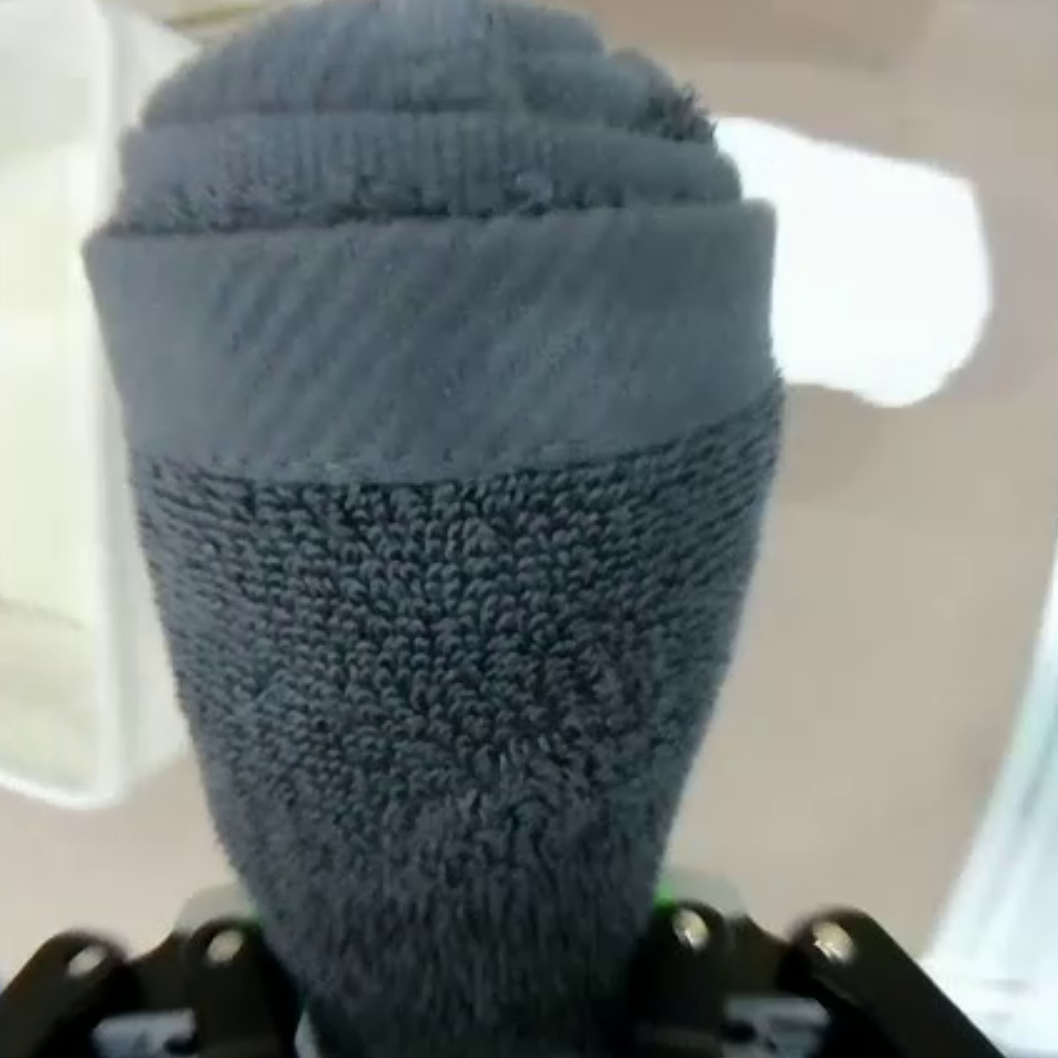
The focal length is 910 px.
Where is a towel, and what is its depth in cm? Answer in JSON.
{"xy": [453, 586], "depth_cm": 7.4}
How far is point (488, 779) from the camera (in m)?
0.084
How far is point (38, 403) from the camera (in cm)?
43.5
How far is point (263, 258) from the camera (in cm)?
6.4
